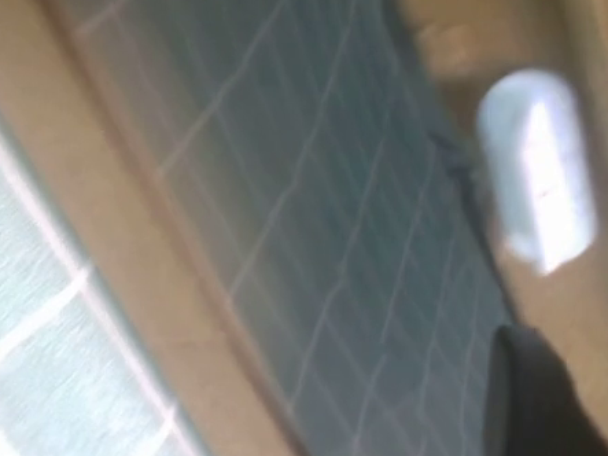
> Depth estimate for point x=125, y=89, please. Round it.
Roughly 19 centimetres.
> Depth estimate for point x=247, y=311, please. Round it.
Roughly 22 centimetres.
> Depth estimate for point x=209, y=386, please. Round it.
Roughly 23 centimetres.
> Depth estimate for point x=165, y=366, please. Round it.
Roughly 23 centimetres.
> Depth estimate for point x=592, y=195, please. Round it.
Roughly 16 centimetres.
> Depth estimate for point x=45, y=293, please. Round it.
Roughly 21 centimetres.
